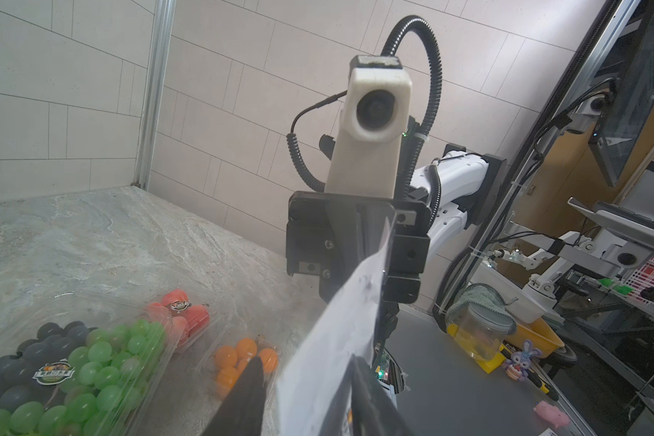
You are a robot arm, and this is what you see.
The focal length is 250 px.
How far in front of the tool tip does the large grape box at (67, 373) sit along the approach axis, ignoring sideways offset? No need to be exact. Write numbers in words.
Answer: Seventy-three millimetres
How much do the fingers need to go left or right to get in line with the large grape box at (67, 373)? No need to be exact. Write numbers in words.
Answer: Two hundred two millimetres to the left
